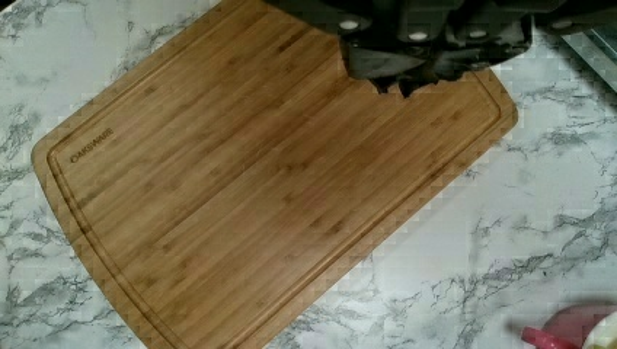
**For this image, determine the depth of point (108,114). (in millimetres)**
That's 453 millimetres.

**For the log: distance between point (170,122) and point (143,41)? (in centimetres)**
Around 11.0 centimetres, point to point.

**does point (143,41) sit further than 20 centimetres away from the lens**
Yes.

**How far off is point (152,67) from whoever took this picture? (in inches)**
Around 18.1 inches.

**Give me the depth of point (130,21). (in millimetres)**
Approximately 494 millimetres.

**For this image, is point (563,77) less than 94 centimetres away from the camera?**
Yes.

